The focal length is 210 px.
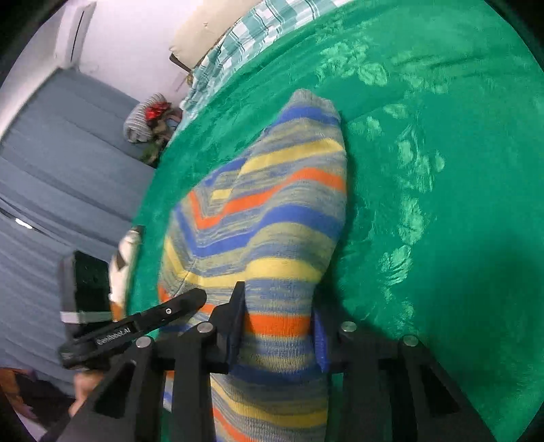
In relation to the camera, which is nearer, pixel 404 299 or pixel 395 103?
pixel 404 299

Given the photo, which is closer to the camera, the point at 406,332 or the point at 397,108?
the point at 406,332

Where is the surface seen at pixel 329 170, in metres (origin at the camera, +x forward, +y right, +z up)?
(0.098, 0.027, 0.031)

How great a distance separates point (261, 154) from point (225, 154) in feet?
0.48

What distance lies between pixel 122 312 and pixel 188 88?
1954mm

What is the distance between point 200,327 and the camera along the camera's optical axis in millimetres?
72

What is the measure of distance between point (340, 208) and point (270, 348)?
7.0cm

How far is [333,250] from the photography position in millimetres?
97

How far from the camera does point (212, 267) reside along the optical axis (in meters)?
0.14

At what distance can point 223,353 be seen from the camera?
0.06 meters

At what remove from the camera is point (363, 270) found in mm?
87

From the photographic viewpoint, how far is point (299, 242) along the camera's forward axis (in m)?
0.09

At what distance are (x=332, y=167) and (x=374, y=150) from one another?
0.03 m

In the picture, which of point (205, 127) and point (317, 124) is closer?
point (317, 124)

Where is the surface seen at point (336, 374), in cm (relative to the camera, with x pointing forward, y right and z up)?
(7.5, 2.7, -6.2)

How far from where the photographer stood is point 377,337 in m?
0.07

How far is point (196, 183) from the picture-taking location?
300 millimetres

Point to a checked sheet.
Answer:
(245, 37)
